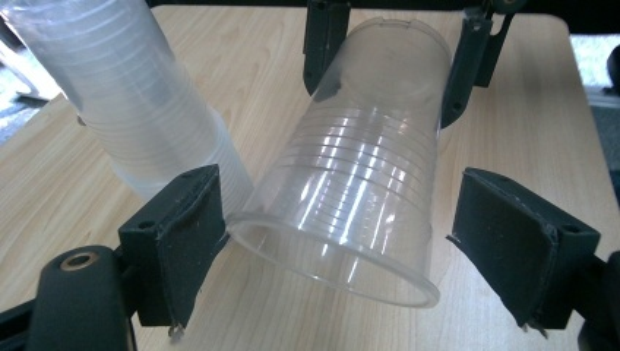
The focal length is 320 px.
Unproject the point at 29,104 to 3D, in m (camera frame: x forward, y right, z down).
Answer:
(1.455, -1.292, -0.331)

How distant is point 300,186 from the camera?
0.092 metres

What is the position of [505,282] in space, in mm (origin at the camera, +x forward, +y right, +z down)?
(78, 48, 26)

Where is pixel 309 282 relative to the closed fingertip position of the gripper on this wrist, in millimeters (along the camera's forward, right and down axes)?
(115, -10, 69)

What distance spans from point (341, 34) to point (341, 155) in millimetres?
65

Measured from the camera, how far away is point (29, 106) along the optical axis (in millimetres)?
1451

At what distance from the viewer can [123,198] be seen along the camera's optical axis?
0.297 metres

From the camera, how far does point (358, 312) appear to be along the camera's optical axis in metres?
0.212

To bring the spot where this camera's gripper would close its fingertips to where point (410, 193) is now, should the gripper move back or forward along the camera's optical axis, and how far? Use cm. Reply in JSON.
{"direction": "back", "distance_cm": 1.7}

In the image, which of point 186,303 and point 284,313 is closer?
point 186,303

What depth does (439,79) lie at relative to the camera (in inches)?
4.57

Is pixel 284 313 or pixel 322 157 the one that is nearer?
pixel 322 157

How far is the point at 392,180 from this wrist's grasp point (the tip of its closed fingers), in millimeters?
25

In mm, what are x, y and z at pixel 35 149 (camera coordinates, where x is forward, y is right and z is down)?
(353, -307, -29)

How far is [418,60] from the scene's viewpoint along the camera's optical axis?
11.7 cm

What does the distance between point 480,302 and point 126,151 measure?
0.762ft

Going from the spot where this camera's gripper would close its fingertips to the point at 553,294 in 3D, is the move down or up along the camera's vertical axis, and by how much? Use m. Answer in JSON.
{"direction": "down", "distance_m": 0.017}

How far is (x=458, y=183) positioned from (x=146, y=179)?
0.230 meters

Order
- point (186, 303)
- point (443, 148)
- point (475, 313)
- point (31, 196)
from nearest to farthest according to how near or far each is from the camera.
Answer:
point (186, 303) < point (475, 313) < point (443, 148) < point (31, 196)

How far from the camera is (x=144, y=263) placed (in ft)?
0.219

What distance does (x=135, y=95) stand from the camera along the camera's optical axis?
5.77 inches

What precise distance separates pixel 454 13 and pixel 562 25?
120 millimetres

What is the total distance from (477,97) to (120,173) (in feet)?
1.042

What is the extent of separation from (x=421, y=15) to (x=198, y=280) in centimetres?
45.0

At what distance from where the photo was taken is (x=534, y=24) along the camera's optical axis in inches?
14.82

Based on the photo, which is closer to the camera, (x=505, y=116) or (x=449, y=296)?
(x=449, y=296)

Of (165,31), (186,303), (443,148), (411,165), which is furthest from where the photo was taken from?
(165,31)
